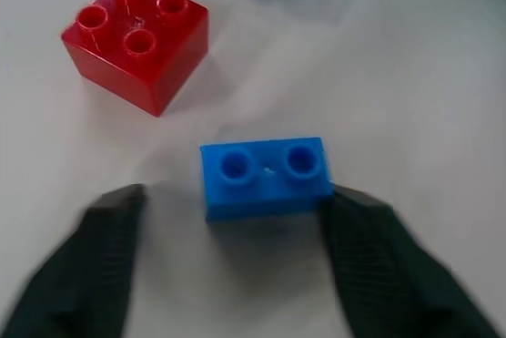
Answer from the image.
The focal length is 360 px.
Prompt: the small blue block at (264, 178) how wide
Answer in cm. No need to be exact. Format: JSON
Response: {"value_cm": 2}

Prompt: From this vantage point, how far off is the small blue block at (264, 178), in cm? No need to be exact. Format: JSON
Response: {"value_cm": 9}

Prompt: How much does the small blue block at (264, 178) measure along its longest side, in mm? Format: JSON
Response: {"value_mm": 33}

